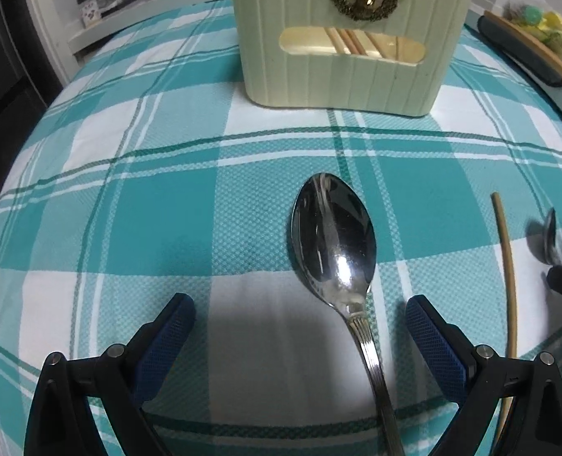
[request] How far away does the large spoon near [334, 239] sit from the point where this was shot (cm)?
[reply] 10.6cm
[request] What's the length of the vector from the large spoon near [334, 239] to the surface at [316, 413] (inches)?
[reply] 3.1in
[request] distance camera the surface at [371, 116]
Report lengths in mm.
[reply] 171mm
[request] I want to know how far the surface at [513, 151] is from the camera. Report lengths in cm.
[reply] 15.3cm
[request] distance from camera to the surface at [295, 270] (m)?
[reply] 0.122m
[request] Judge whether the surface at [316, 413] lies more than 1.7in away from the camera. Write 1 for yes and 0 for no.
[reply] 1
